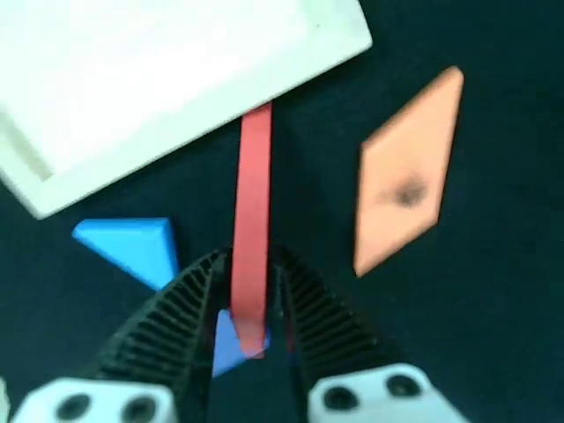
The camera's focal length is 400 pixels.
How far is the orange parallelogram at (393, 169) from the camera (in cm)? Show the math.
Actual span ≈ 3.3 cm
Opposite edges: (359, 163), (445, 178)
Span in the image = √((445 - 359)² + (178 - 163)²) = 87 px
Distance from the camera = focal length · actual span / span in the image = 400 · 3.3 / 87 = 15.2 cm
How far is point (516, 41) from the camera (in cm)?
12.6
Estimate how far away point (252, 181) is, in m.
0.12
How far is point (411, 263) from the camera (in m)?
0.17
